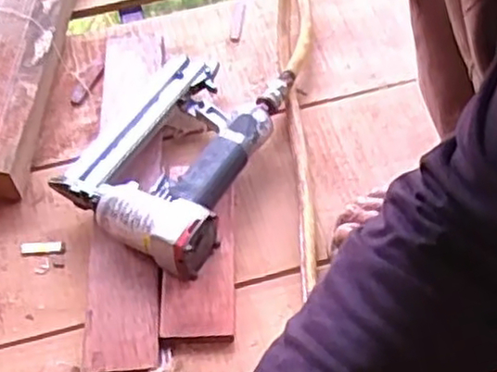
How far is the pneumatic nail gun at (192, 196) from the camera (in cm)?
68.1
